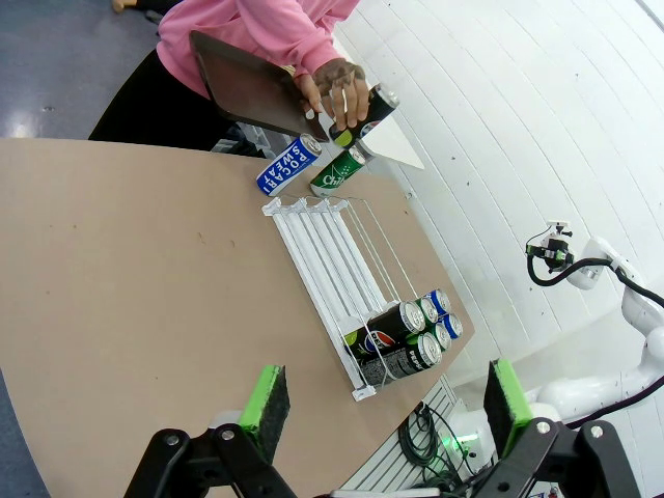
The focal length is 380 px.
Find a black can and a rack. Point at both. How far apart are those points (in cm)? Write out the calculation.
Black can: at (420, 353), depth: about 54.4 cm
Rack: at (330, 258), depth: about 73.6 cm
Gap across the image: about 19.6 cm
Depth gap = 73.6 - 54.4 = 19.2 cm
Straight-line distance = sqrt(gap across the image^2 + depth gap^2) = sqrt(19.6^2 + 19.2^2) = 27.4 cm
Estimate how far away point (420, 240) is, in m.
1.158
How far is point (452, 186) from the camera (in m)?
2.036
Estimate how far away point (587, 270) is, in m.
0.937
